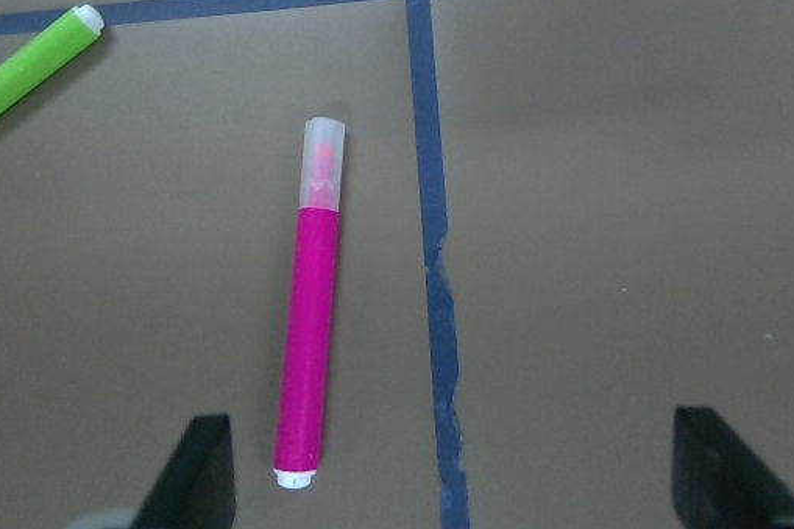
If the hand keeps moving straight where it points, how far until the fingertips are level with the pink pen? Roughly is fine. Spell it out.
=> ten centimetres
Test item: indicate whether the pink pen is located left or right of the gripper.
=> left
